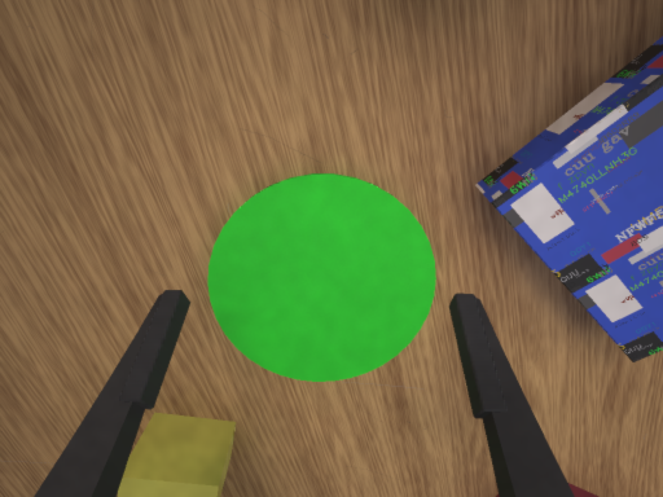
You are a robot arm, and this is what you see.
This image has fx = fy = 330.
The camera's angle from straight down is 19 deg.
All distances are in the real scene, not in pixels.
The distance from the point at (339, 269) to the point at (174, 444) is 11.4cm.
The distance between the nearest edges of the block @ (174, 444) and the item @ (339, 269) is 4.1cm.
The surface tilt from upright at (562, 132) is 0 deg.
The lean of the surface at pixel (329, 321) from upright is 90 deg.
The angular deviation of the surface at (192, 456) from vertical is 0 deg.
